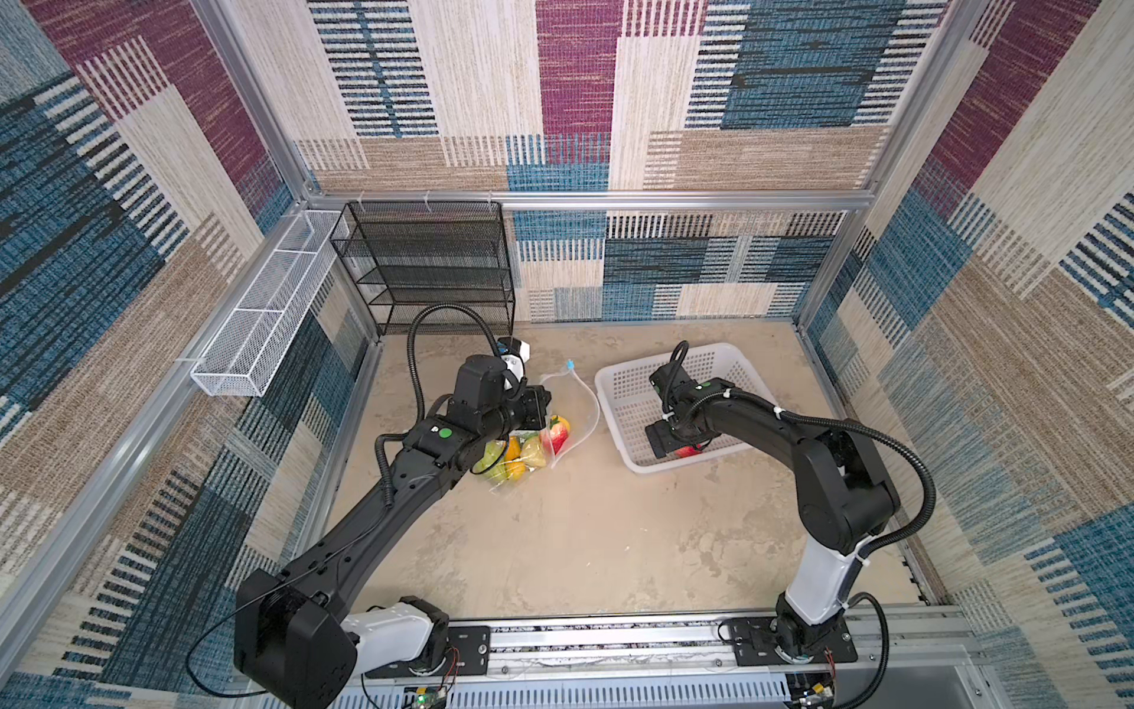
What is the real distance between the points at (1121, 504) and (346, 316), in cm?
140.9
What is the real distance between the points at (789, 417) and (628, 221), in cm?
62.7
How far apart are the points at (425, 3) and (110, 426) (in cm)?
74.1
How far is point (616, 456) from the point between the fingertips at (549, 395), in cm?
19.6
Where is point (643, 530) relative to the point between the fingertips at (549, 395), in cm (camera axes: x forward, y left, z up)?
9.1, -17.9, -26.9
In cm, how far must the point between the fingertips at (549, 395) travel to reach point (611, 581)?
36.4
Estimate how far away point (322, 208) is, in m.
0.945
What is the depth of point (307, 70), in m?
0.772
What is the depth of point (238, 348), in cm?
72.3
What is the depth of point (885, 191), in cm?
93.6
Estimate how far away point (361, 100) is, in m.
0.806
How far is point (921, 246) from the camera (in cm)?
84.2
